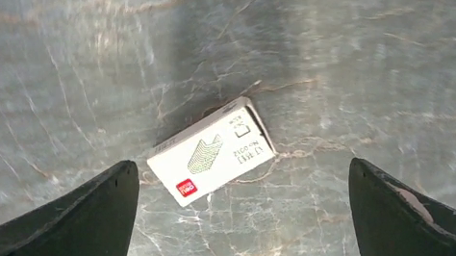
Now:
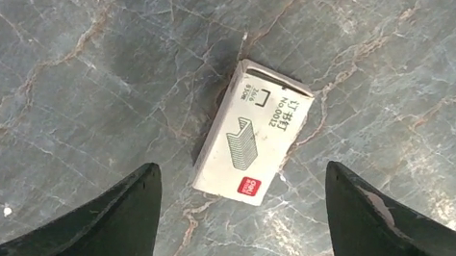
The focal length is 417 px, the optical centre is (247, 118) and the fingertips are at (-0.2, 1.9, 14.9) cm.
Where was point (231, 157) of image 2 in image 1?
[190, 157]
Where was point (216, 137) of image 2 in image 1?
[191, 136]
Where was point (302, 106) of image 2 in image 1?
[263, 155]
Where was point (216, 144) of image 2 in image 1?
[187, 142]
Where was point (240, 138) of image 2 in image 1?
[207, 149]
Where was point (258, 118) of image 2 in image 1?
[229, 143]
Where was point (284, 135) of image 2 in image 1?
[237, 167]
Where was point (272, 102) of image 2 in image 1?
[247, 139]
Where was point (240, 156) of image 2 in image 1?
[197, 162]
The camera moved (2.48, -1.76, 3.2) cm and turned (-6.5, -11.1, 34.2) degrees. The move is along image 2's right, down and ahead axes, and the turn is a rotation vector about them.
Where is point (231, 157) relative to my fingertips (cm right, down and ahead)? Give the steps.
In image 1: (190, 157)
Lens distortion: small
With the camera's turn undone = (190, 157) rotated by (6.5, 11.1, -34.2) degrees = (284, 114)
Parallax in x = 284 - 231 = 53 px
Pixels from centre = 284 - 247 = 37 px
Depth = (focal length * move right - pixels from centre * move ahead) / parallax = (417 * 2.48 - 37 * 3.2) / 53 = (1034.16 - 118.4) / 53 = 915.76 / 53 = 17.3 cm
Right of the camera = (x - centre x) * depth / focal length = (231 - 247) * 17.3 / 417 = -0.7 cm
Down from the camera = (y - centre y) * depth / focal length = (157 - 118) * 17.3 / 417 = 1.6 cm
Offset = (right, down, depth) - fingertips = (-0.7, 1.6, 17.3) - (-0.2, 1.9, 14.9) = (-0.5, -0.3, 2.4) cm
Between the fingers? no
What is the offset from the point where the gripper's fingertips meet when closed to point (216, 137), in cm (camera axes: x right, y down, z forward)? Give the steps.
In image 1: (191, 136)
Lens distortion: small
With the camera's turn undone = (191, 136) rotated by (6.5, 11.1, -34.2) degrees = (273, 96)
Parallax in x = 273 - 216 = 57 px
Pixels from centre = 273 - 247 = 26 px
Depth = (focal length * move right - pixels from centre * move ahead) / parallax = (417 * 2.48 - 26 * 3.2) / 57 = (1034.16 - 83.2) / 57 = 950.96 / 57 = 16.7 cm
Right of the camera = (x - centre x) * depth / focal length = (216 - 247) * 16.7 / 417 = -1.2 cm
Down from the camera = (y - centre y) * depth / focal length = (137 - 118) * 16.7 / 417 = 0.8 cm
Offset = (right, down, depth) - fingertips = (-1.2, 0.8, 16.7) - (-0.2, 1.9, 14.9) = (-1.0, -1.1, 1.8) cm
Between the fingers? no
